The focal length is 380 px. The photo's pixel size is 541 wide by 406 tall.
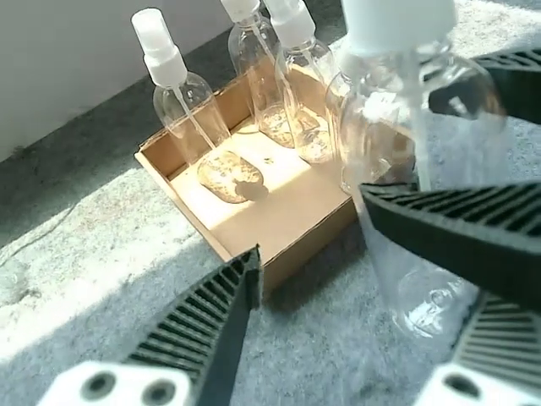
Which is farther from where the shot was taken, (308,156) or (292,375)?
(308,156)

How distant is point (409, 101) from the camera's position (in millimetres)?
105

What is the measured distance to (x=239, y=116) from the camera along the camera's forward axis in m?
0.343

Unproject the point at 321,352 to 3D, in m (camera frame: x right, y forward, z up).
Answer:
(0.031, 0.232, -0.091)

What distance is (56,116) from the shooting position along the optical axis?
0.402 metres

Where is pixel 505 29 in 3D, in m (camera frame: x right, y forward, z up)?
(0.216, 0.350, 0.159)

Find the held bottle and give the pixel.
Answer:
[397,144]

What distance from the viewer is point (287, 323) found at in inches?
9.68

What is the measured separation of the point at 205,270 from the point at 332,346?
0.342 ft

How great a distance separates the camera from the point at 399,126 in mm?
107

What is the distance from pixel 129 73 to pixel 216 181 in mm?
184

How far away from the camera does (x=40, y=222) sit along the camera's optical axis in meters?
0.341

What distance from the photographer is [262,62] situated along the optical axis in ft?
0.931

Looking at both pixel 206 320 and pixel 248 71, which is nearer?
pixel 206 320

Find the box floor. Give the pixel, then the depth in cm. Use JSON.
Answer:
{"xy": [270, 199], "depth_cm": 30.0}

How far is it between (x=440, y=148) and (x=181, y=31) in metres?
0.374

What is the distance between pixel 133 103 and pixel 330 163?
231 mm

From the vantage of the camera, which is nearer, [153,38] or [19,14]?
[153,38]

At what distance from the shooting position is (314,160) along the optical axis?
31.2 cm
